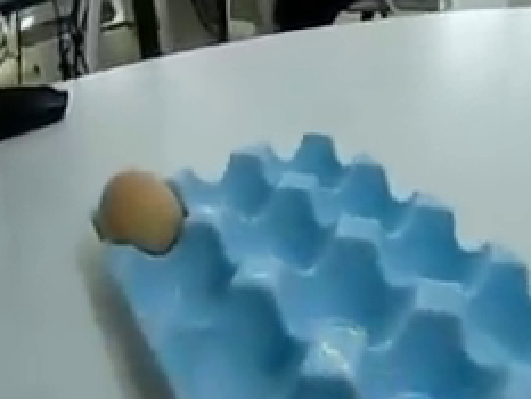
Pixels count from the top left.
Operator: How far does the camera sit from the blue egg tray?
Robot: 186 mm
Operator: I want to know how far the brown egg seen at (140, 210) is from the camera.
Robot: 207 mm
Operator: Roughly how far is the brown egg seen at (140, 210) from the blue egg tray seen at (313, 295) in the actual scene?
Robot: 85 mm
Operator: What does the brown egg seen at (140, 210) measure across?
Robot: 38 mm
